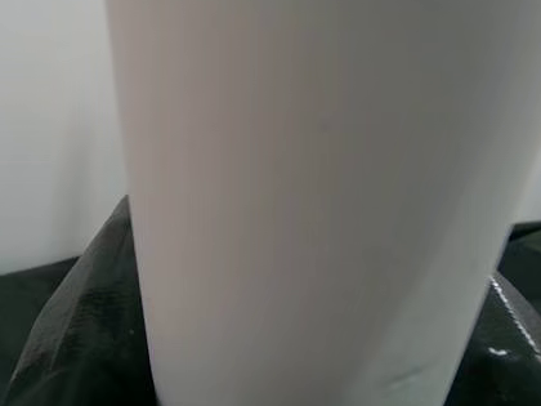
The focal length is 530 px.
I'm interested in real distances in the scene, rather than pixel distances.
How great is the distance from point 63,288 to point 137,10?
36mm

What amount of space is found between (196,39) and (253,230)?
0.070 feet

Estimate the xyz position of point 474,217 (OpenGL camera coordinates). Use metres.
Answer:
(0.023, -0.001, -0.061)

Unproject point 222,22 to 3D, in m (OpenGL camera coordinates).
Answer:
(-0.005, 0.018, -0.050)

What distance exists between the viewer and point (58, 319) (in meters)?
0.061

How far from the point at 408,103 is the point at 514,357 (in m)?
0.036

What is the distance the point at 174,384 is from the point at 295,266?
0.066 ft

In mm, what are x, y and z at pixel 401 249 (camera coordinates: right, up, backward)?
(14, -5, -60)

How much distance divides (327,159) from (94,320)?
1.29 inches

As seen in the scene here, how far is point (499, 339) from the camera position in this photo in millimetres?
69

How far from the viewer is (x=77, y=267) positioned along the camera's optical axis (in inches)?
2.74

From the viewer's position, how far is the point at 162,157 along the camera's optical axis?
0.195ft

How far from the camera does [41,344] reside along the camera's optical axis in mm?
59

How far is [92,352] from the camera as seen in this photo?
0.190 ft

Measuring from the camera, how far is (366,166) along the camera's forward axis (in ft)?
0.180

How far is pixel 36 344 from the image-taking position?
2.34 inches

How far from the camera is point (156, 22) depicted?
0.053 metres
